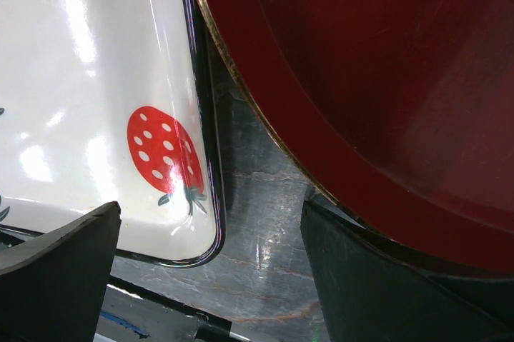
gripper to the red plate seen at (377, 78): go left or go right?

The red plate seen at (377, 78)? right.

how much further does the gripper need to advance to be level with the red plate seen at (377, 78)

About 11 mm.

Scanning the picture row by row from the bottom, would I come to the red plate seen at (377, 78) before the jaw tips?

No.

